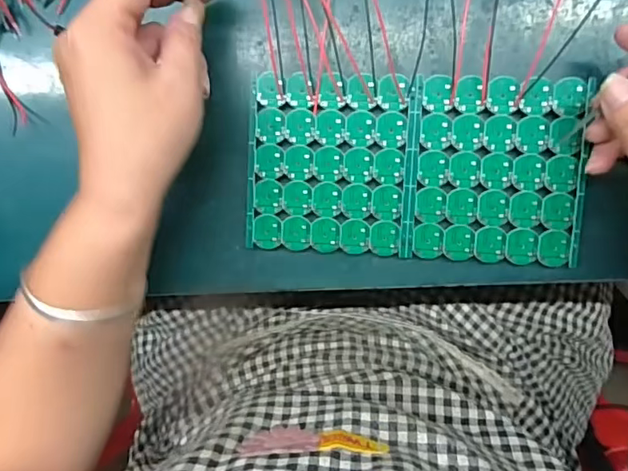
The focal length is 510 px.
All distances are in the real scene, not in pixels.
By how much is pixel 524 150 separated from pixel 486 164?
0.90 inches

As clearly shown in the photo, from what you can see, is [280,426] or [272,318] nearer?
[280,426]

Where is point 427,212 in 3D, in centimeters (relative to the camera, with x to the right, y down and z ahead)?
(7.0, -1.4, 31.3)

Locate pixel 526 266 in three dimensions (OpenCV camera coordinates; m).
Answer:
(0.130, 0.019, 0.312)

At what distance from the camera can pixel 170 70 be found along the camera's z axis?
25.4cm

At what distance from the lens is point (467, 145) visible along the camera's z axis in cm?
30.6

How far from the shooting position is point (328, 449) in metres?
0.247

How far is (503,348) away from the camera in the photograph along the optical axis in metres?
0.429

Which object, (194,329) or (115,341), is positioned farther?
(194,329)

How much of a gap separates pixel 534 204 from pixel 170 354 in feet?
1.093

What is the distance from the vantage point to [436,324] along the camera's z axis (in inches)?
17.26

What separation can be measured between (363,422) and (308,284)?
98 millimetres

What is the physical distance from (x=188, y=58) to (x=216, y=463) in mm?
202

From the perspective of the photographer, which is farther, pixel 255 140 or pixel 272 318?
pixel 272 318

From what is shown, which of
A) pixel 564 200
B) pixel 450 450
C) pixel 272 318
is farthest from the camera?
pixel 272 318

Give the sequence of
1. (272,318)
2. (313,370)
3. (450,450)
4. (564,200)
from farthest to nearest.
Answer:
(272,318)
(313,370)
(564,200)
(450,450)

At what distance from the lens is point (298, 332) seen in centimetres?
40.9

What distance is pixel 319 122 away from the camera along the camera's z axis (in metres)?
0.315

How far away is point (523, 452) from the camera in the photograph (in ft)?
0.932

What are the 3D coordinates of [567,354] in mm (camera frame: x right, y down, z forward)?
(220, 103, 443)

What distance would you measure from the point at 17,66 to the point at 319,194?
0.226 metres

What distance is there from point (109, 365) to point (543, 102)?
0.306 m

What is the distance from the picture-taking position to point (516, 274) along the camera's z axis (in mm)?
315
